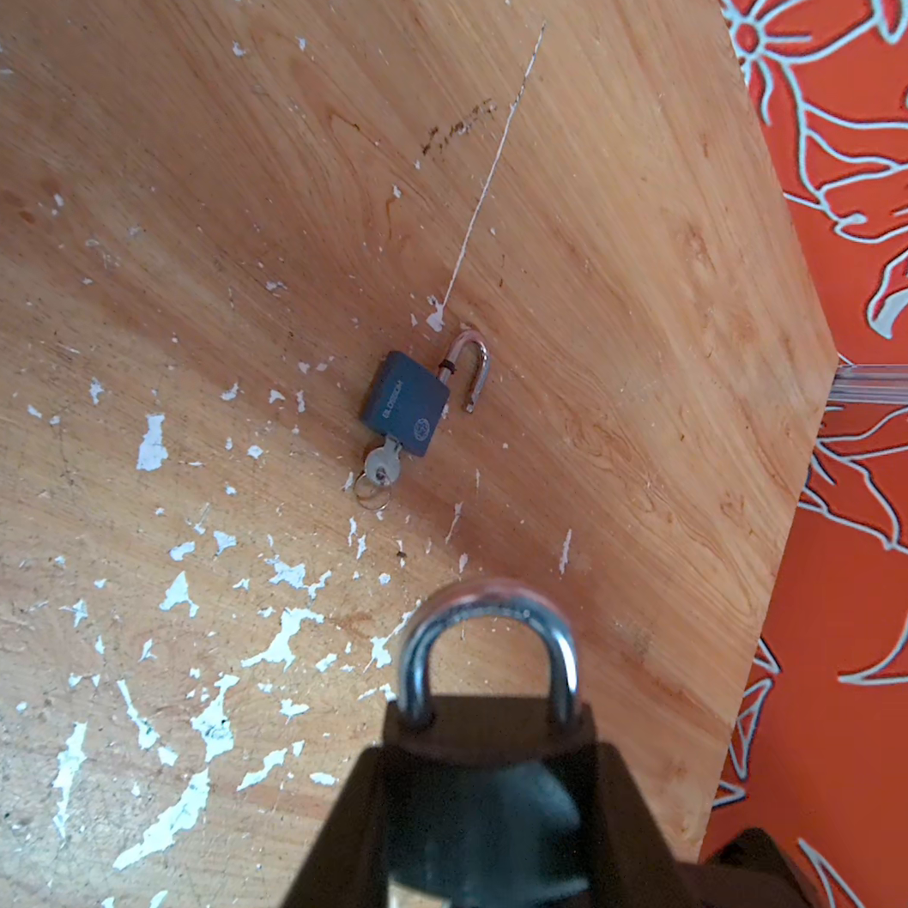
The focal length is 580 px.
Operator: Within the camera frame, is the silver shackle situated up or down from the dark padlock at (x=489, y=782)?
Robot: Up
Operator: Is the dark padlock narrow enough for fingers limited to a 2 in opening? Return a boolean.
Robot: True
